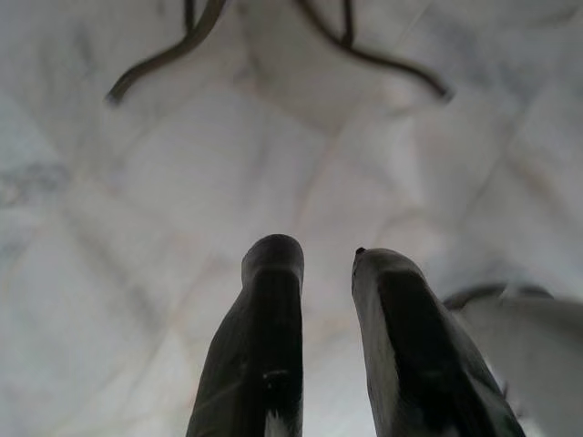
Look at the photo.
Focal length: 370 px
Measured from the camera, point (133, 396) is 65.7 centimeters away.
Relative to the camera, point (231, 315) sits at a depth of 7.5 centimeters.
Measured in 3D, the distance from point (95, 76) to point (231, 315) is 87.6 centimeters.
In this image, the depth of point (95, 76) is roughly 78.2 centimeters.
The estimated depth of point (102, 152) from the camera is 74.5 centimeters.
From the lens, point (226, 96) is about 76.9 centimeters away.
Looking through the camera, point (94, 67) is about 78.6 centimeters away.
Measured in 3D, the distance from point (133, 396) to point (94, 67) is 66.1 centimeters.
